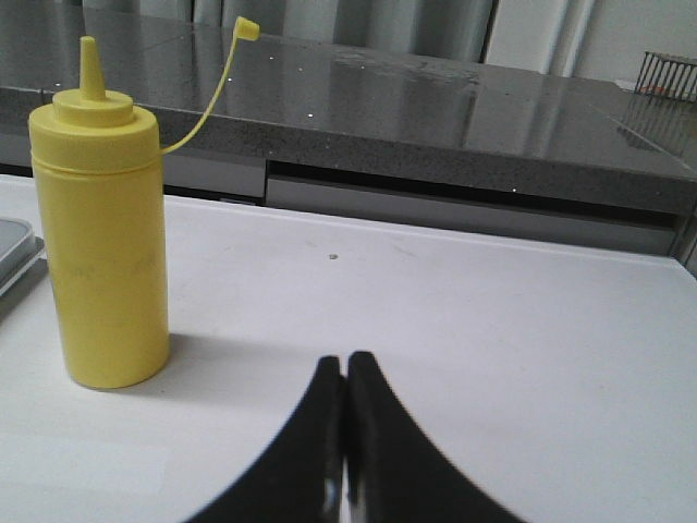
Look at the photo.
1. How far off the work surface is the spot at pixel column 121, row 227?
Its height is 113mm.
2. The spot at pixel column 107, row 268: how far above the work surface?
It's 89mm up.
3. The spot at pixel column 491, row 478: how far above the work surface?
Its height is 0mm.
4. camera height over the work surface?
It's 253mm up.
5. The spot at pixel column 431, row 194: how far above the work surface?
Its height is 33mm.
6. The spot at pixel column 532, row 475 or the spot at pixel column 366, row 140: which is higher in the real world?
The spot at pixel column 366, row 140 is higher.
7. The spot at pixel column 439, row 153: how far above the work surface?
Its height is 89mm.
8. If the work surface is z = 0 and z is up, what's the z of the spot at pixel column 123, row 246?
Its height is 101mm.
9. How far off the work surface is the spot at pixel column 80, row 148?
It's 155mm up.
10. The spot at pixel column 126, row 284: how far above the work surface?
Its height is 76mm.
